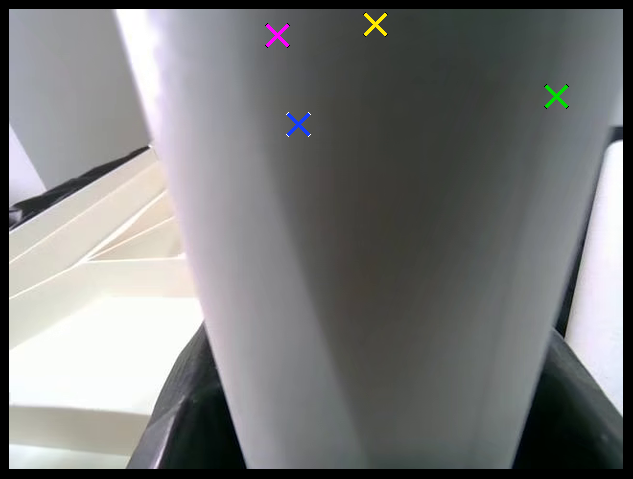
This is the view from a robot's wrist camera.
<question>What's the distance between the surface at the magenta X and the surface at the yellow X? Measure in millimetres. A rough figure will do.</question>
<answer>The segment joining the surface at the magenta X and the surface at the yellow X has a length of 9mm.</answer>
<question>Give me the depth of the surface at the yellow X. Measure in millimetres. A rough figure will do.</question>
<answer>From the lens, the surface at the yellow X is about 37mm away.</answer>
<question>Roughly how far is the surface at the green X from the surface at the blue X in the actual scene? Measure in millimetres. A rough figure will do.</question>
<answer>The estimated distance from the surface at the blue X to the surface at the green X is 28mm.</answer>
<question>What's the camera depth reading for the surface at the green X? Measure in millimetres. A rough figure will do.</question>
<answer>The scene depth at the surface at the green X is 41mm.</answer>
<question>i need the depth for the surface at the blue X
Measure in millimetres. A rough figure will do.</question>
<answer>The z-distance from the camera to the surface at the blue X is 40mm.</answer>
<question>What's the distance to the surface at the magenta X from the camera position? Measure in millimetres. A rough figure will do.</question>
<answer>Seen from the camera, the surface at the magenta X lies at a depth of 37mm.</answer>
